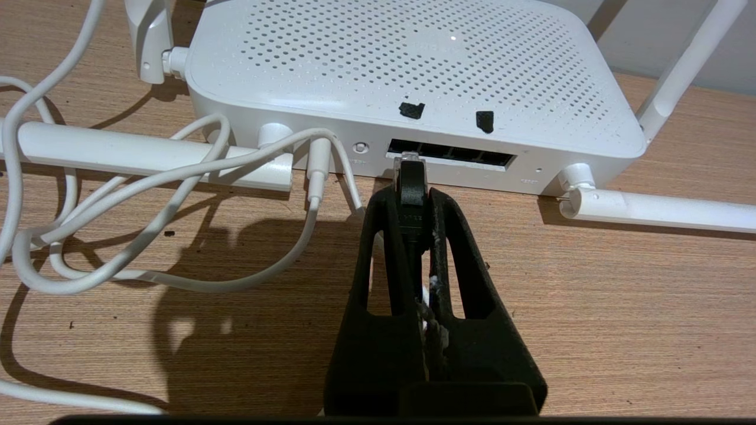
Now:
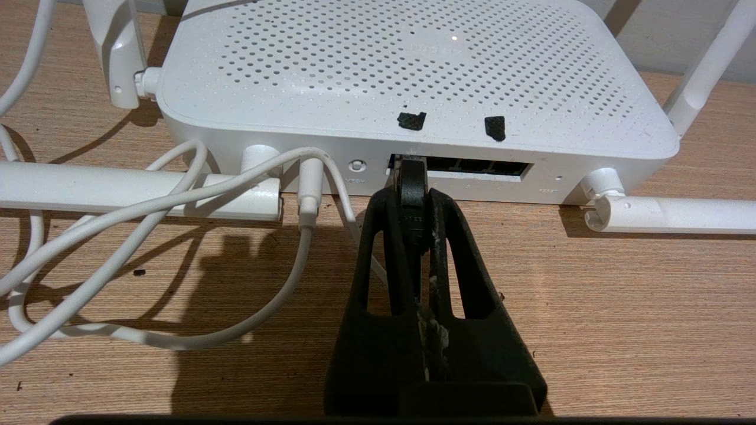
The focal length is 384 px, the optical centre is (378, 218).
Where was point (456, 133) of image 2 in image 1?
[450, 124]
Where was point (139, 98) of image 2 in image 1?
[165, 74]
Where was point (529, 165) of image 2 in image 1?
[513, 157]
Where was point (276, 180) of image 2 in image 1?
[290, 156]
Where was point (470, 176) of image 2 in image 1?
[461, 164]
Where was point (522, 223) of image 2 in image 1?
[504, 209]
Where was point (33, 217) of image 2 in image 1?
[68, 176]
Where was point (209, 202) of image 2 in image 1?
[232, 171]
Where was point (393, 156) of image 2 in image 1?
[393, 141]
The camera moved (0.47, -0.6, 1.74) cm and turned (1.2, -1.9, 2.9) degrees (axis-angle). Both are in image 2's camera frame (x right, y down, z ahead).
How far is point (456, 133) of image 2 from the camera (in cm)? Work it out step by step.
Match in image 1: (450, 124)
Lens distortion: small
Without the rotation = (450, 124) rotated by (-1.2, 1.9, -2.9) degrees = (458, 128)
Parallax in y = 128 - 133 = -5 px, too small to triangulate
Depth ≈ 13.7 cm
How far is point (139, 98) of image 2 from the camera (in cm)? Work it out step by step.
Match in image 1: (165, 74)
Lens distortion: small
Without the rotation = (165, 74) rotated by (-1.2, 1.9, -2.9) degrees = (176, 96)
Parallax in x = 176 - 139 = 37 px
Pixels from centre = 176 - 378 = -202 px
Depth = (focal length × move right - pixels from centre × move ahead) / parallax = (384 × 0.47 - (-202) × 1.74) / 37 = (180.48 - (-351.48)) / 37 = 531.96 / 37 = 14.4 cm
